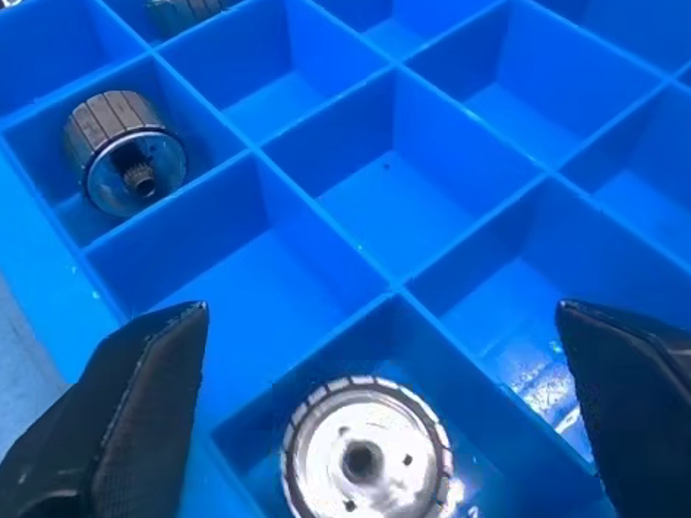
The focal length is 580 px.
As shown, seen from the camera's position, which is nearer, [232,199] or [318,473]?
[318,473]

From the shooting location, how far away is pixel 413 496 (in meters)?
0.11

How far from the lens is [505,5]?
0.586 ft

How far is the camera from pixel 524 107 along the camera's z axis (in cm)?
19.6

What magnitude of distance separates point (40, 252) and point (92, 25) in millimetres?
116

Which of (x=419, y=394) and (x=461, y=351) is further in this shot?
(x=419, y=394)

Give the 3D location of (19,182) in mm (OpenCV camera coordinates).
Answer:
(-74, -17, 127)

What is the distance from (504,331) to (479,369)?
4.1 cm

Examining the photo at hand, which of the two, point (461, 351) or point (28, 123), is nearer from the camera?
point (461, 351)

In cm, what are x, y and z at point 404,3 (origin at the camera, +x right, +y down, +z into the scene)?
(2.2, -9.4, 21.4)

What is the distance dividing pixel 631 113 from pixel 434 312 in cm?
7.4

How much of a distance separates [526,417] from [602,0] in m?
0.16

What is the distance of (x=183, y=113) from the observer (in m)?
0.17

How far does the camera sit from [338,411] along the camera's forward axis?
0.12 m

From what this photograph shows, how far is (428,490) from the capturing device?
0.11 metres

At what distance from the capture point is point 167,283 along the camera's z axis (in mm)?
159

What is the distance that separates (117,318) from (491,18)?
0.14 metres

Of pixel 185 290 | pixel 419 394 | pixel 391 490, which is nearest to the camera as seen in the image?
pixel 391 490

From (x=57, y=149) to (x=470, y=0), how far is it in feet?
0.46

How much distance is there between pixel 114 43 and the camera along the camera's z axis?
19.0cm

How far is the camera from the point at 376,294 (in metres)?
0.13

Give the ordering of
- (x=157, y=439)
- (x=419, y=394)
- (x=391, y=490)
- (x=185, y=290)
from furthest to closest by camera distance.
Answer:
1. (x=185, y=290)
2. (x=419, y=394)
3. (x=391, y=490)
4. (x=157, y=439)

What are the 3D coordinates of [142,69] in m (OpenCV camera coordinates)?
(-0.061, -0.057, 0.170)
